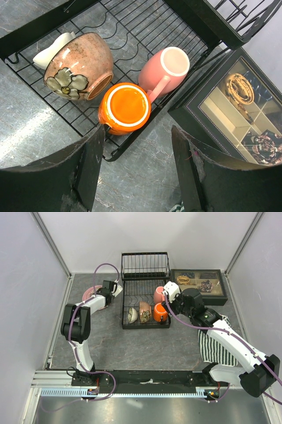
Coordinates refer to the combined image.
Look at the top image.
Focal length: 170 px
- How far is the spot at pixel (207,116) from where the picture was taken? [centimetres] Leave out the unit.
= 36.3
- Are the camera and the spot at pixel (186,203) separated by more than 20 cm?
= No
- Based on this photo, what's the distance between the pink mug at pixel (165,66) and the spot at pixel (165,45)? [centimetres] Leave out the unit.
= 18.4
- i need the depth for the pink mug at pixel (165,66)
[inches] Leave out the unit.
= 11.8
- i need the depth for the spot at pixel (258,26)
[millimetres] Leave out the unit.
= 207
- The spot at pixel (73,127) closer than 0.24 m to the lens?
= No
